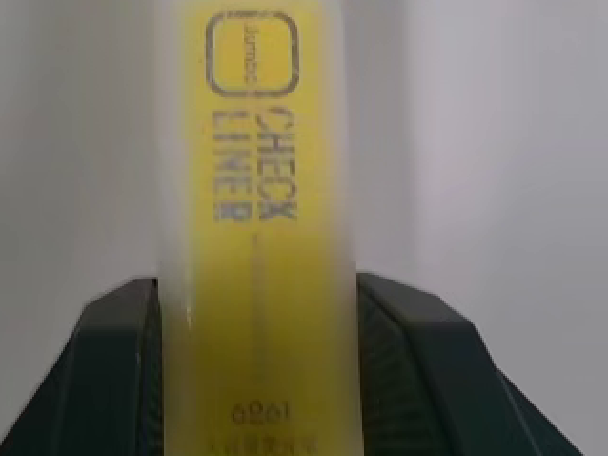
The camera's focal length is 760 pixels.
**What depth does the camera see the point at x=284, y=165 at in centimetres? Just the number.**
8.8

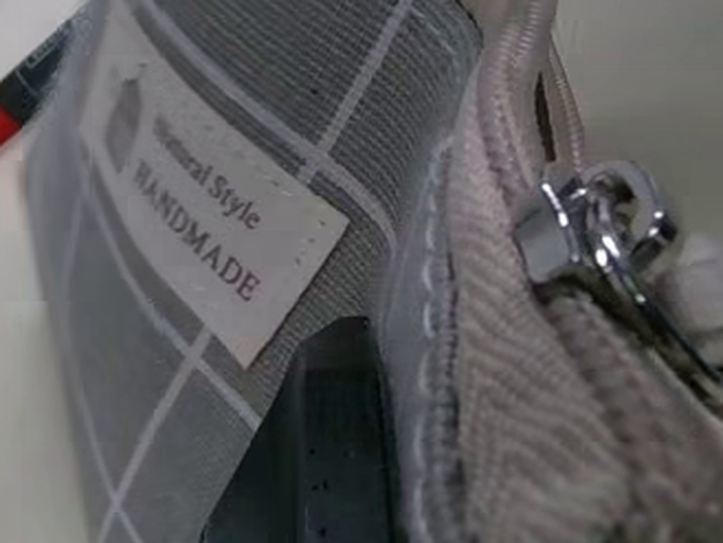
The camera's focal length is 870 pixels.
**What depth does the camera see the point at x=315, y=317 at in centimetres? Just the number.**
10.7

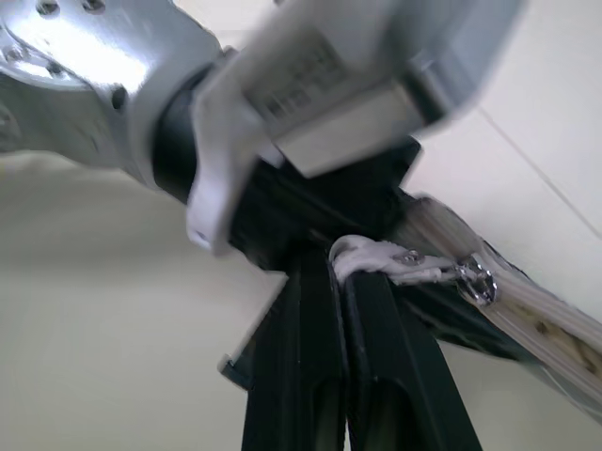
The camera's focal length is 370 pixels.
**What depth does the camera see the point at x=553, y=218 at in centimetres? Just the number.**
24.0

